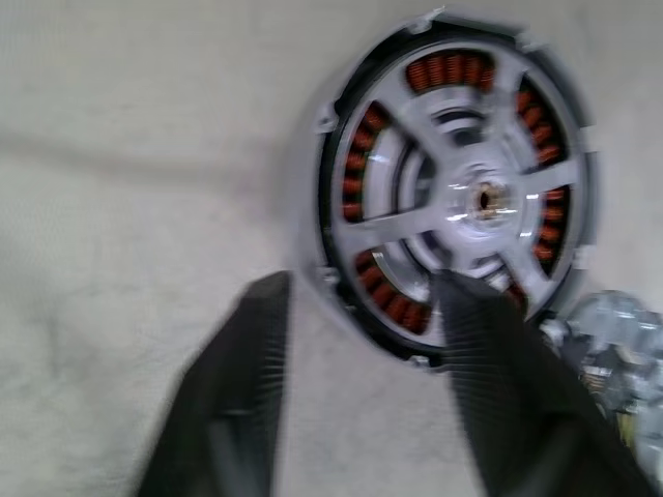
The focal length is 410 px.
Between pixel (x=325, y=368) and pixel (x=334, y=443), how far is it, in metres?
0.023 m
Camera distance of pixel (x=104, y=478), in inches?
4.0 in
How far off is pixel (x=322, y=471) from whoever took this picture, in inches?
4.7 in
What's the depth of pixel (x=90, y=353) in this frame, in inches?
4.0 in
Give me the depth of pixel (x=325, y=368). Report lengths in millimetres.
120 mm
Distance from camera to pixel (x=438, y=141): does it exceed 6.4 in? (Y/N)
N
